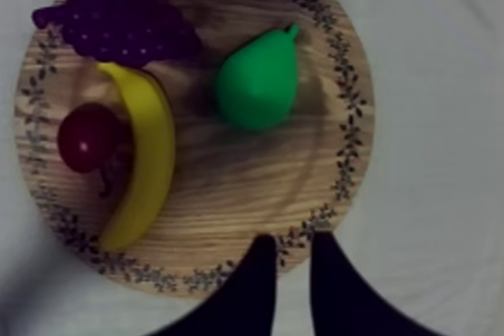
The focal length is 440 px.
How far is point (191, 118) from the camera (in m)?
0.353
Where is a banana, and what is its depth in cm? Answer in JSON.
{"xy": [142, 163], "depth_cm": 31.5}
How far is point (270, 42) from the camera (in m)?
0.331
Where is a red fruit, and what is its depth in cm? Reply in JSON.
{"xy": [89, 137], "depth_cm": 28.9}
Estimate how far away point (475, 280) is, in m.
0.492
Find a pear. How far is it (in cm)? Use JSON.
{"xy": [257, 85], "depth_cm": 32.5}
